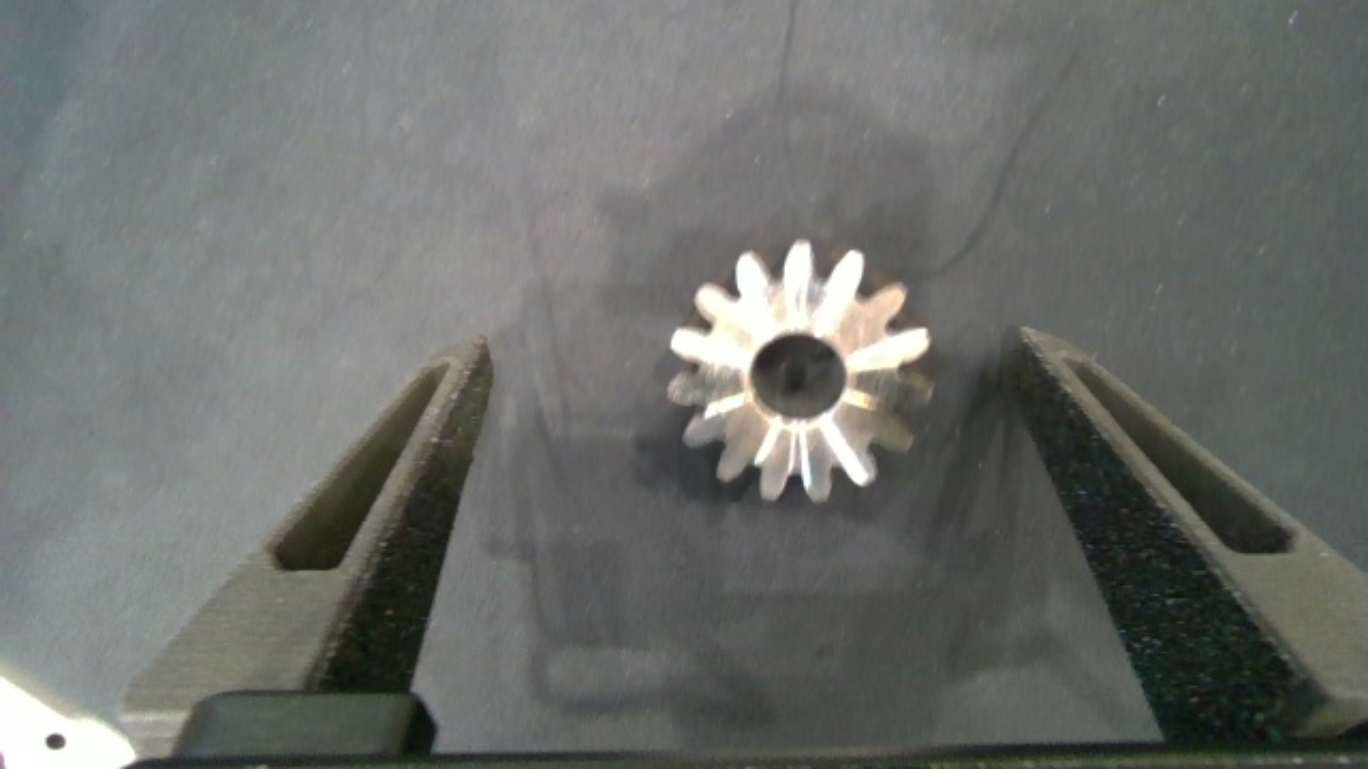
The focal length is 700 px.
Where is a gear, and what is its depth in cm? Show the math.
Position in the image: (796, 385)
Endpoints: (795, 472), (805, 241)
Apparent size = √((805 − 795)² + (472 − 241)²) = 231 px
Actual size ≈ 3.9 cm
Depth = focal length × actual size ÷ apparent size = 700 × 3.9 ÷ 231 = 11.8 cm
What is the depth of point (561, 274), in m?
0.136
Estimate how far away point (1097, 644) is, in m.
0.140
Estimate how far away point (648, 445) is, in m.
0.142
